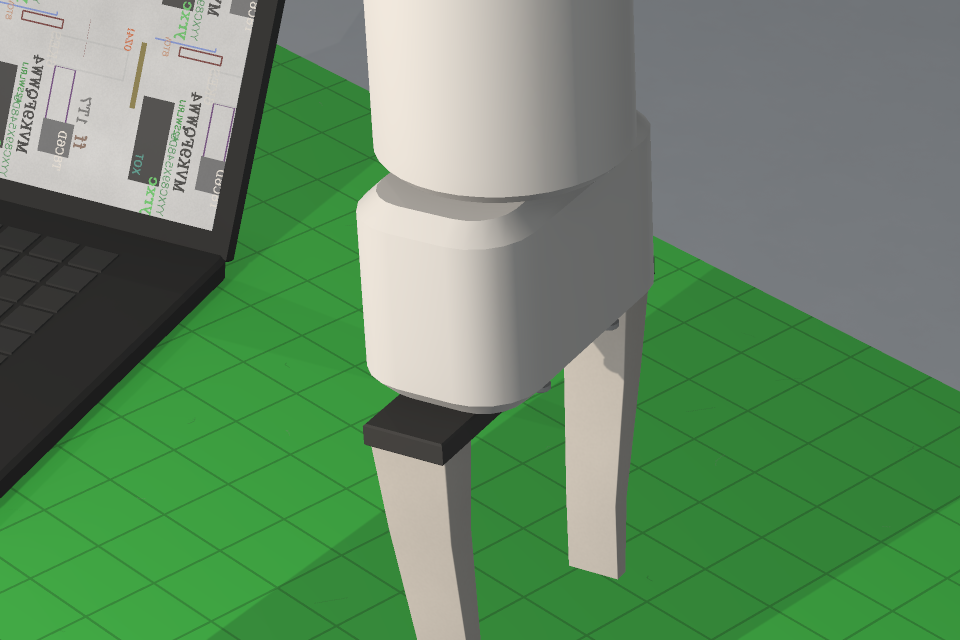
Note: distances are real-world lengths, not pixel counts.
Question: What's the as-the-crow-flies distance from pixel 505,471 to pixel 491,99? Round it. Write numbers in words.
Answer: Sixty-one centimetres

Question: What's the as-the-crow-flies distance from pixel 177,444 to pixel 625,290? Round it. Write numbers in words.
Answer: Fifty-seven centimetres

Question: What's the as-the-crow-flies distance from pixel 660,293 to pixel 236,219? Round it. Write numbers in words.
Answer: Nineteen centimetres

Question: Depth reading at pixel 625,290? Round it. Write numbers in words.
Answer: Eighty-six centimetres

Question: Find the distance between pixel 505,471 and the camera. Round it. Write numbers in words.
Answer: One hundred forty centimetres

